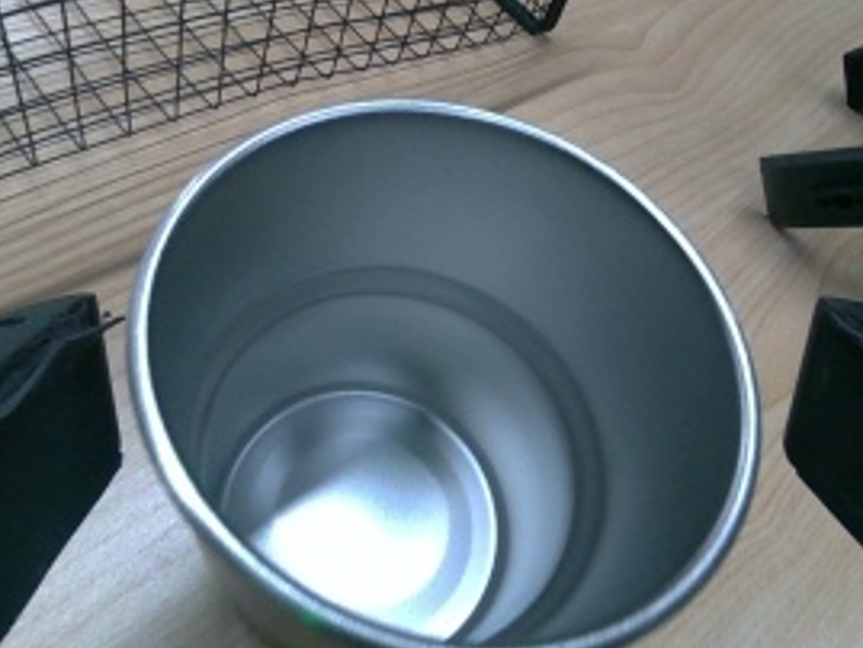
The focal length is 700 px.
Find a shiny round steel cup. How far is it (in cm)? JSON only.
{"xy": [444, 386], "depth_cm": 15.0}
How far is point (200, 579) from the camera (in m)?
0.14
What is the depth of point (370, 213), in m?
0.12
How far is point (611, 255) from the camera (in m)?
0.11
